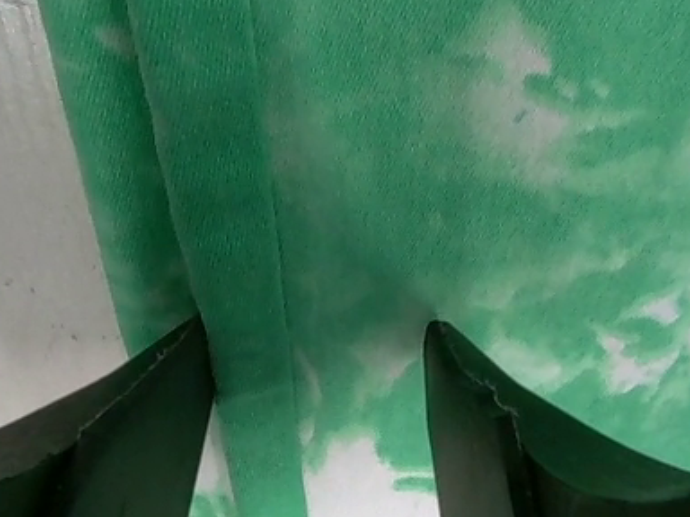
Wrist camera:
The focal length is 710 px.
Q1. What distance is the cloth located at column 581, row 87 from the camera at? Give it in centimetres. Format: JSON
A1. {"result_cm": 12.2}

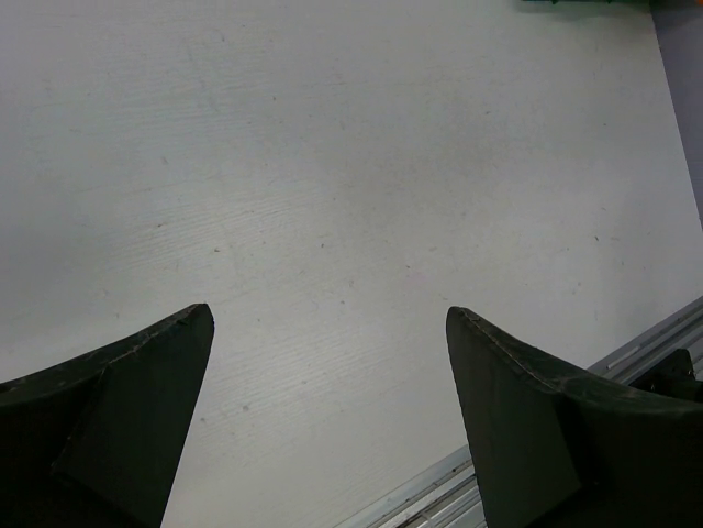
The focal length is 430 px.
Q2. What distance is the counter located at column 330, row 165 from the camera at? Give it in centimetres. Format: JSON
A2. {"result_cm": 40.4}

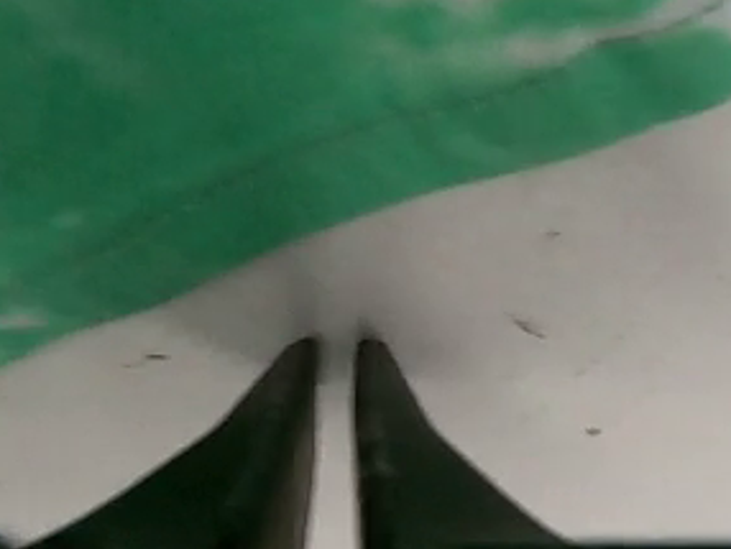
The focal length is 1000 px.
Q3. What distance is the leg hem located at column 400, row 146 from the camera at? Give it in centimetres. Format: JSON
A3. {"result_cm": 11.7}

